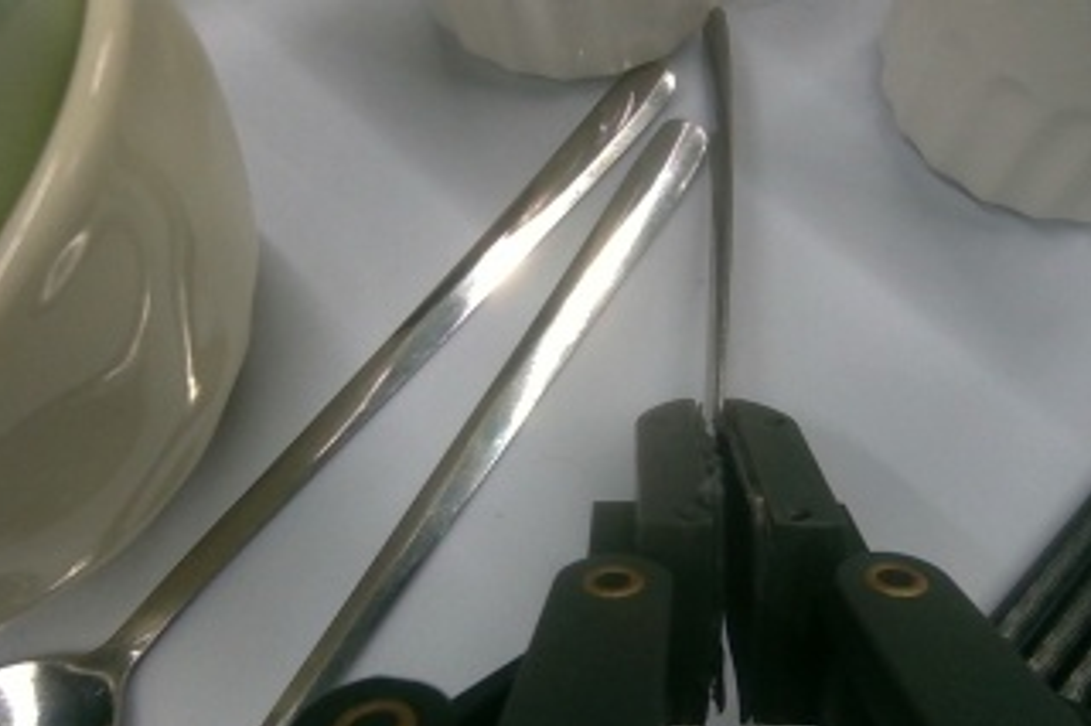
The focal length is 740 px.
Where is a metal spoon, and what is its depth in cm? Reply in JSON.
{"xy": [22, 724], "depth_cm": 10.3}
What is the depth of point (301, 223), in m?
0.13
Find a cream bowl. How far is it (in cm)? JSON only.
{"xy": [86, 332], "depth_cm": 6.8}
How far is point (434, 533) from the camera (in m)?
0.11
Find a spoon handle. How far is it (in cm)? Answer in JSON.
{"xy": [629, 110], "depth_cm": 13.7}
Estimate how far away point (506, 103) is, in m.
0.14
